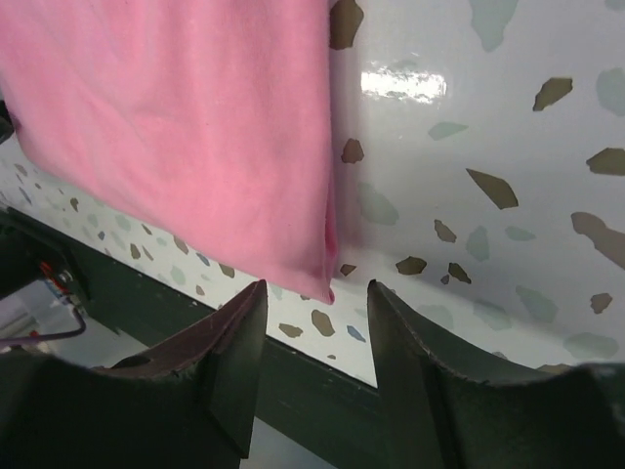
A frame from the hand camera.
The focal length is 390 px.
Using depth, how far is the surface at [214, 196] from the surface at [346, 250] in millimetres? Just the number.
62
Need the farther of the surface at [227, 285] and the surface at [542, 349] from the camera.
surface at [227, 285]
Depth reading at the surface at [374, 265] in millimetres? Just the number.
165
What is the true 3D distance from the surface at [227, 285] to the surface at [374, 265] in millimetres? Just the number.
118
